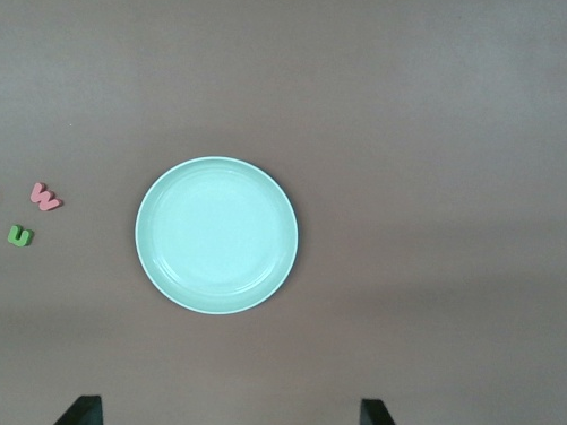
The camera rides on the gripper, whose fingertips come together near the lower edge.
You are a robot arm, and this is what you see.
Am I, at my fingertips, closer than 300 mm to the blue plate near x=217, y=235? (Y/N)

N

